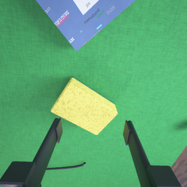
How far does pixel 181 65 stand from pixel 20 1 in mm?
270

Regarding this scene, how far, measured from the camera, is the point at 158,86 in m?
0.221

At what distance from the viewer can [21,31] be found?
0.588ft

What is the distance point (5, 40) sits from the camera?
18.4 cm

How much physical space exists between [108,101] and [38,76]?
0.135m

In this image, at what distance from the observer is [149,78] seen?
0.213 m

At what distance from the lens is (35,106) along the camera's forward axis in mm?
237

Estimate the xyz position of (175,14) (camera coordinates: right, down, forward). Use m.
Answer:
(0.121, -0.117, 0.171)

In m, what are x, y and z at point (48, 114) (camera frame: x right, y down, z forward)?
(-0.096, 0.044, 0.245)

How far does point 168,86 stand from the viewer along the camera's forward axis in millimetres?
221

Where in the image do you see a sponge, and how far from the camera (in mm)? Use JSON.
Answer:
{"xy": [84, 106], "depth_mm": 195}

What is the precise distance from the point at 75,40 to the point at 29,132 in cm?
22.6

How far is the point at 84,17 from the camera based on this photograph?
6.11 inches

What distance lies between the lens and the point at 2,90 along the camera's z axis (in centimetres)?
22.0

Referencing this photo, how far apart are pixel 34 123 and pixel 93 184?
0.281 m
